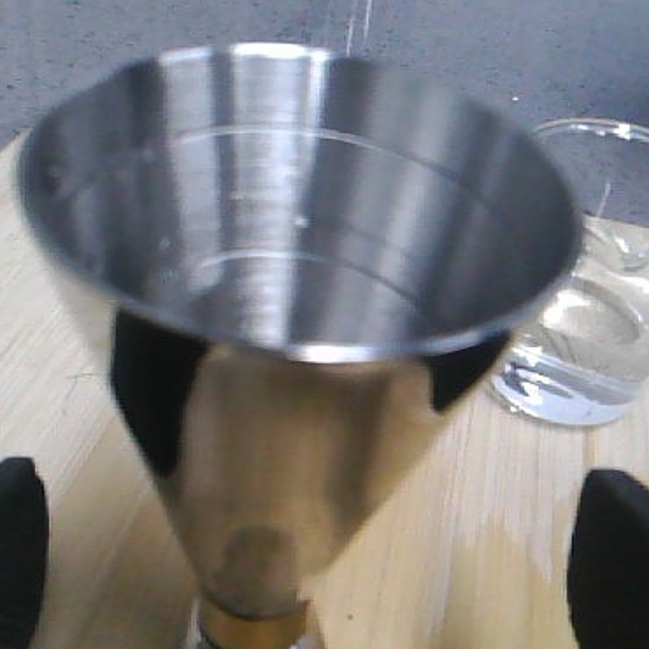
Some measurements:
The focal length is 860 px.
Under 30mm from my fingertips to the jigger? (yes/no)
No.
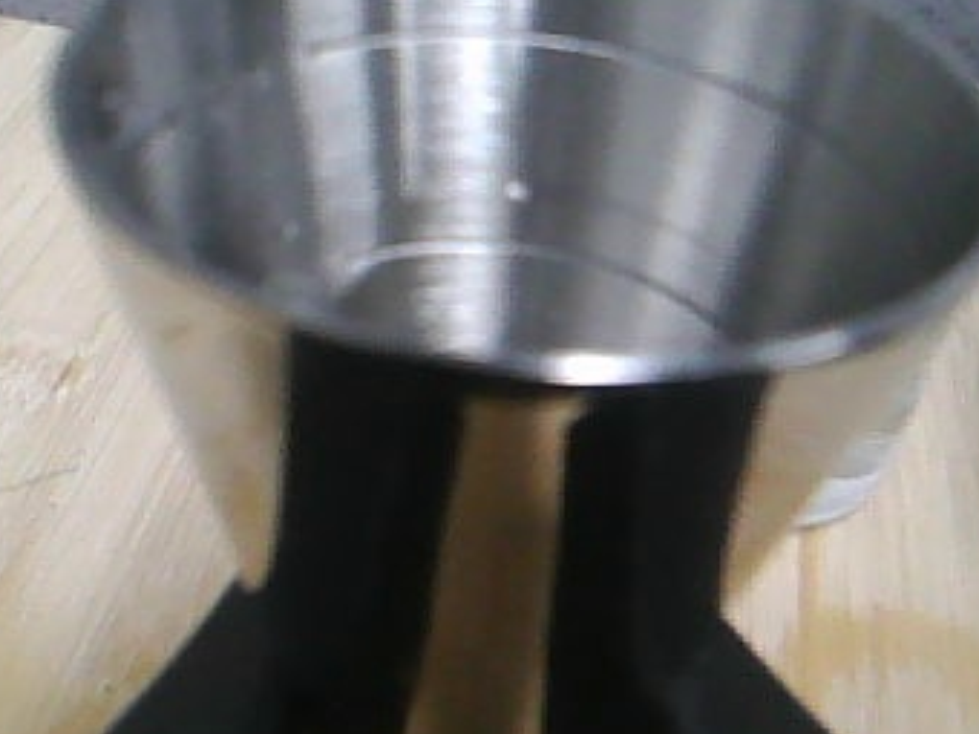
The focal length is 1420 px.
Under 60mm from my fingertips to the jigger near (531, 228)? (yes/no)
Yes.
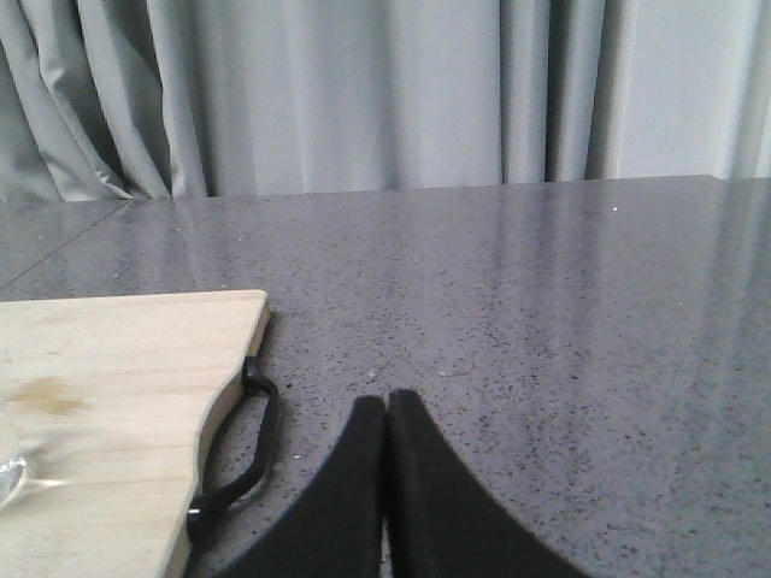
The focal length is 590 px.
Under 50mm from my fingertips to the black handle near (207, 508)? (yes/no)
No.
